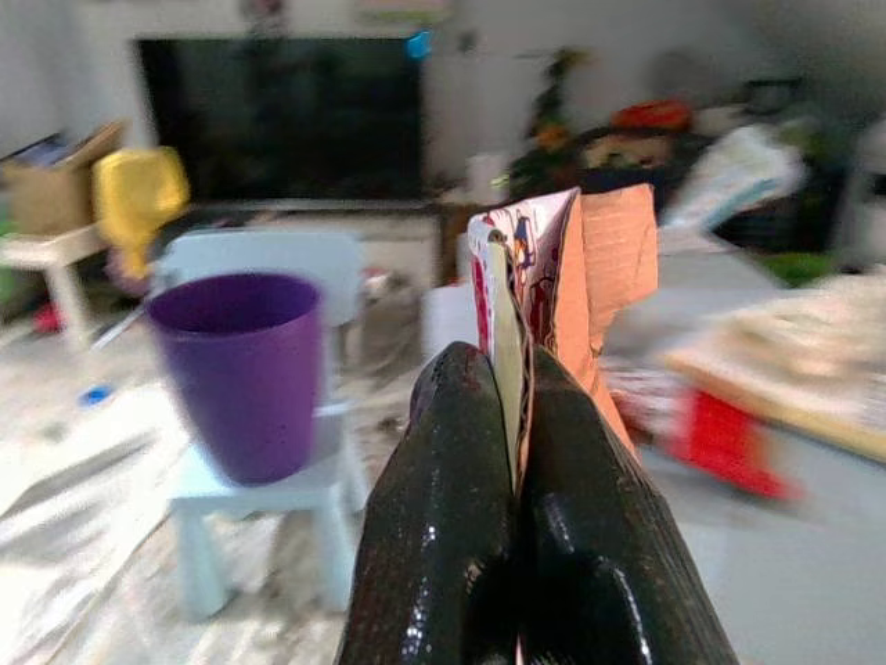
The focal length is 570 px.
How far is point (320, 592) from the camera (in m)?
1.093
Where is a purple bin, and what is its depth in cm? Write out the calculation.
Position in the image: (238, 335)
Endpoints: (173, 379), (317, 379)
Size in the image = 317 - 173 = 144 px
Physical size ≈ 21.8 cm
Distance from the camera = focal length × physical size / size in the image = 570 × 21.8 / 144 = 86.3 cm
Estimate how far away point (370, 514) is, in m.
0.062
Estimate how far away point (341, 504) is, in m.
0.992
